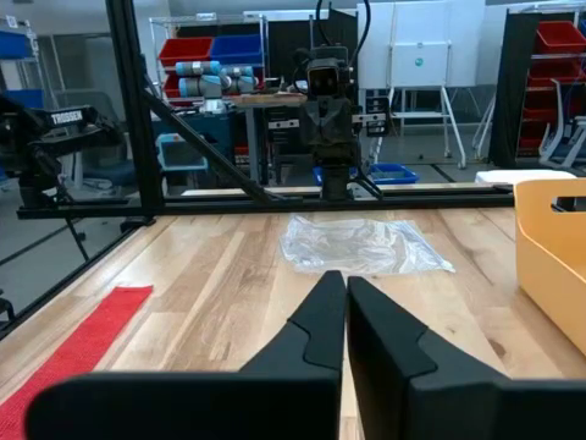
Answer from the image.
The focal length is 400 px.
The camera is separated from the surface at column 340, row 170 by 73.2 centimeters.
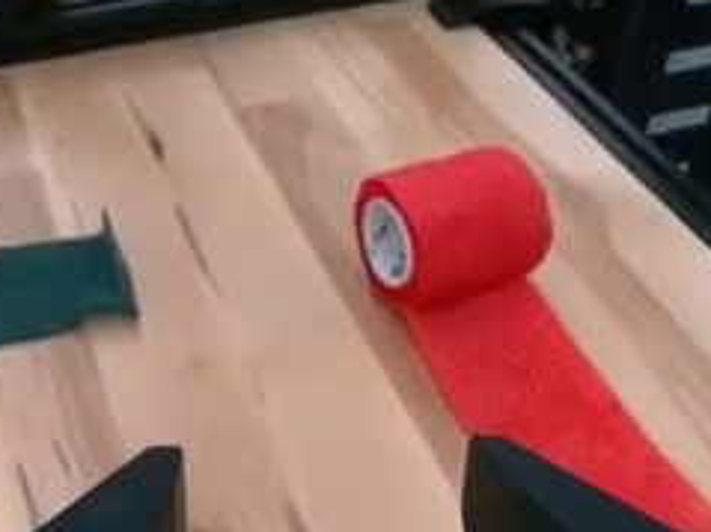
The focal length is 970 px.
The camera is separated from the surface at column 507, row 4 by 51.7 centimeters.
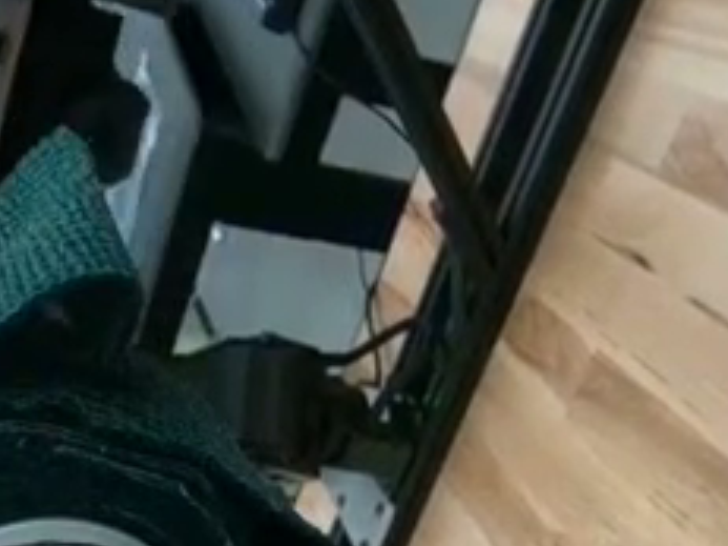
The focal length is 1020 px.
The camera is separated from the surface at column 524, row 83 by 67.2 centimeters.
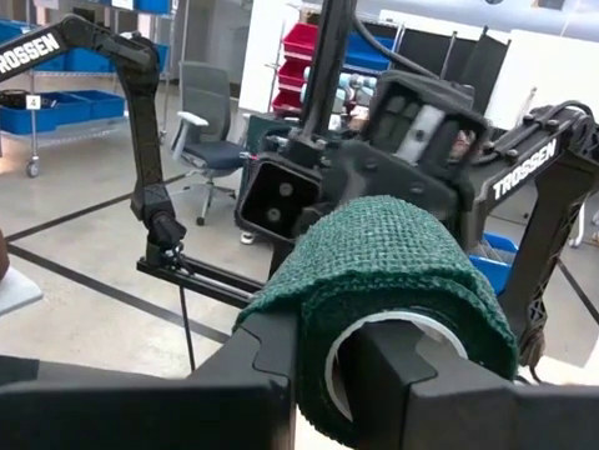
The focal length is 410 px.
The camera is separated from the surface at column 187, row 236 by 265.0 centimeters.
